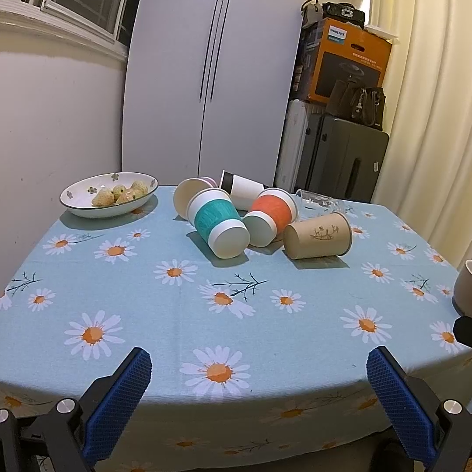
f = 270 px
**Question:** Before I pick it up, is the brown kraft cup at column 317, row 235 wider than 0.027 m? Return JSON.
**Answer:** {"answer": true}

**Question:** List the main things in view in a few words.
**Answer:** Paper cups, bowl, floral tablecloth, cabinet, suitcase, boxes, curtain

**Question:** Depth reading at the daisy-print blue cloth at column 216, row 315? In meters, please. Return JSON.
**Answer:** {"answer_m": 0.284}

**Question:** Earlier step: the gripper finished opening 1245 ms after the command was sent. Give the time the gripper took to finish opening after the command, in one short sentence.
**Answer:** The gripper finished opening 1245 ms after the command.

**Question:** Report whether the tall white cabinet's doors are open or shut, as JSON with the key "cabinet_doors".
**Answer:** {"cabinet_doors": "shut"}

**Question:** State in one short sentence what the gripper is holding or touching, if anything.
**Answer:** The gripper is not holding anything.

